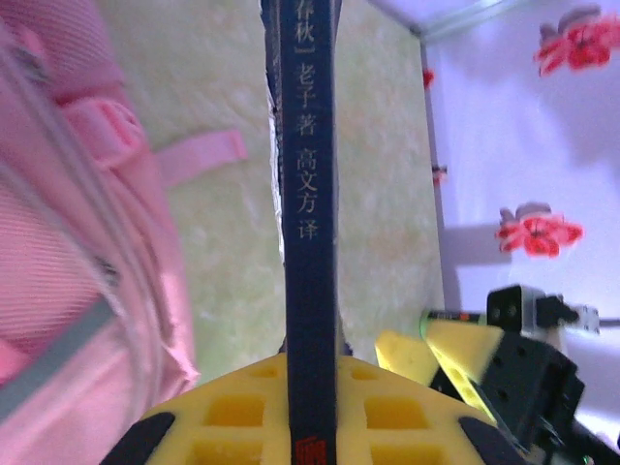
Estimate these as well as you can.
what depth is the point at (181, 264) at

21.5 centimetres

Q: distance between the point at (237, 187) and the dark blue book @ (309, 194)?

27.6 centimetres

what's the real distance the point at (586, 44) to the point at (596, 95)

7.4 centimetres

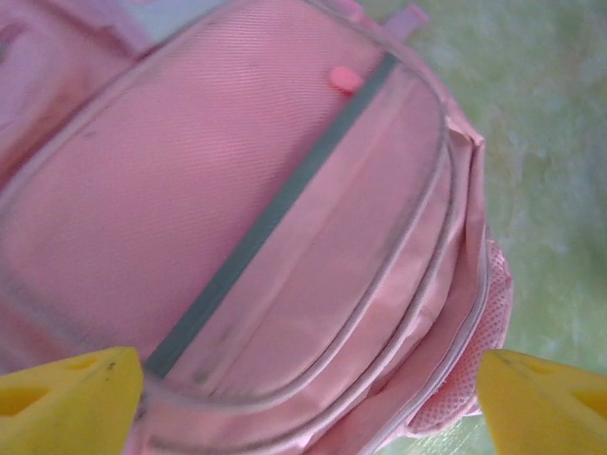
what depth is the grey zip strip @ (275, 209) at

16.9 centimetres

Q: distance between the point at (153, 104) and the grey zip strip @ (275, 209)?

8.1 centimetres

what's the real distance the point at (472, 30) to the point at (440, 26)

3.8 centimetres

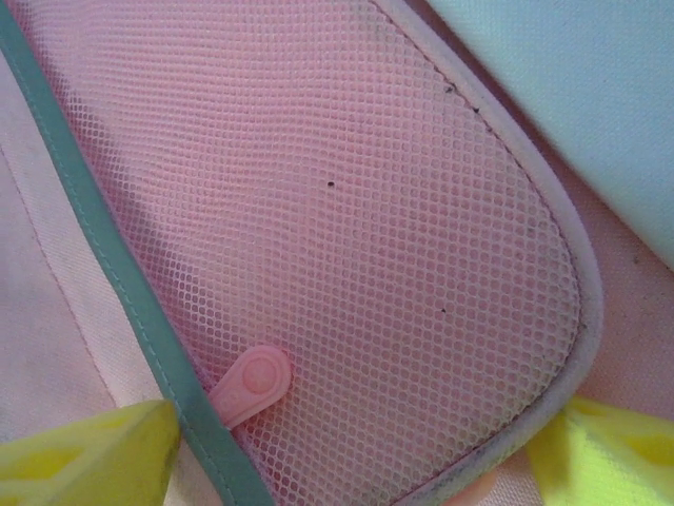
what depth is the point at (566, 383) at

7.9 centimetres

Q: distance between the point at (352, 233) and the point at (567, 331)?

4.8 centimetres

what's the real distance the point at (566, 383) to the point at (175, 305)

8.9 centimetres

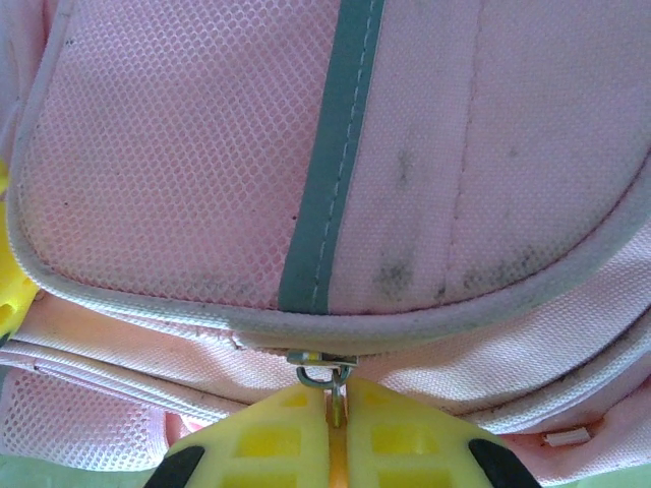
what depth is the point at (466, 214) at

8.2 centimetres

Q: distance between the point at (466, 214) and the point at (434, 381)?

5.1 centimetres

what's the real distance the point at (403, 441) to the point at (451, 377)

4.1 centimetres

